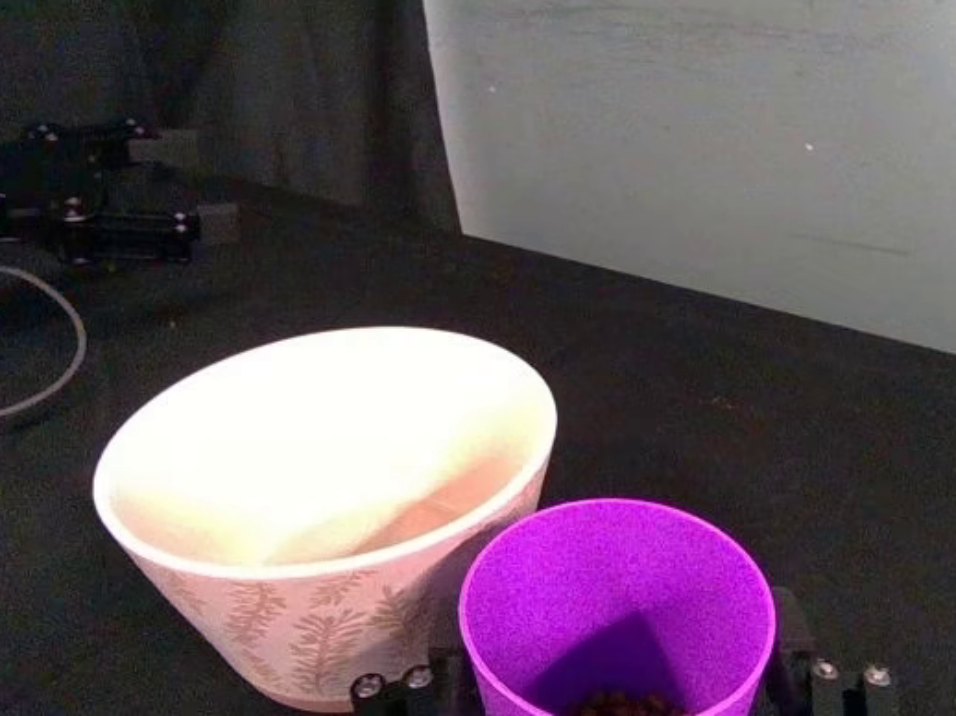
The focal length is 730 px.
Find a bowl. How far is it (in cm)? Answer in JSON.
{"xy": [310, 626], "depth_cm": 17.4}
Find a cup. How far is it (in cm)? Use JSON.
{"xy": [613, 626], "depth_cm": 16.5}
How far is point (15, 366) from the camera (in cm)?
42.9
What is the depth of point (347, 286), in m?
0.52
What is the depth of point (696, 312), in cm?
45.9
